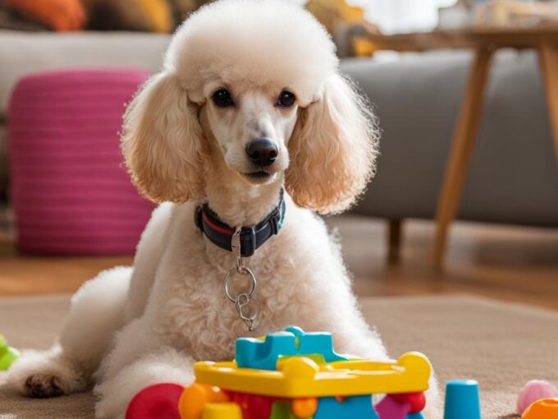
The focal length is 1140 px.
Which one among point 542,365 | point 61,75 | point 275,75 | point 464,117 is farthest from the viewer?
point 61,75

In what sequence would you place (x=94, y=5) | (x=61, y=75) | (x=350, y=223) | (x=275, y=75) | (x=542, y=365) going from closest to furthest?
(x=275, y=75) < (x=542, y=365) < (x=61, y=75) < (x=94, y=5) < (x=350, y=223)

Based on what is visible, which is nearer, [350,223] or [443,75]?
[443,75]

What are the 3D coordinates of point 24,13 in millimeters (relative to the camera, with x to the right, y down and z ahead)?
(-1187, -912, 5296)

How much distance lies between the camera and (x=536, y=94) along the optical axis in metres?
3.94

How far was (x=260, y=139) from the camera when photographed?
1732 millimetres

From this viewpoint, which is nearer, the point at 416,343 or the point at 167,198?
the point at 167,198

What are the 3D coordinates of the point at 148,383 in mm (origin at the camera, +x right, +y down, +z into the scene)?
(-182, 243, 1588)

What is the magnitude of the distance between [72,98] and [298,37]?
9.03 feet

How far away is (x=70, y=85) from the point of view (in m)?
4.45

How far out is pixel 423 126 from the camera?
4.28m

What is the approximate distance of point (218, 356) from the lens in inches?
69.9

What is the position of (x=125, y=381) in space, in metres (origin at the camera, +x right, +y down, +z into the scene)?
(-0.22, 0.25, 1.64)

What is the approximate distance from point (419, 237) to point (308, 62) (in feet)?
12.5

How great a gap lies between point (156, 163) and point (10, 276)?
211 centimetres

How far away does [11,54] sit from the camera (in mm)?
5091

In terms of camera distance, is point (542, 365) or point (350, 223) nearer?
point (542, 365)

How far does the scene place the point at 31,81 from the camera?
14.8 ft

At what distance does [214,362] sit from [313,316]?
0.88 feet

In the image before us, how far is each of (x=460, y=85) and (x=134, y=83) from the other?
1.28 meters

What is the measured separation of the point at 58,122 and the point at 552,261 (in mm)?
1969

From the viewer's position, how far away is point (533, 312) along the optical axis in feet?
9.61

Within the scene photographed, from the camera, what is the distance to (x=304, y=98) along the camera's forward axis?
6.12ft
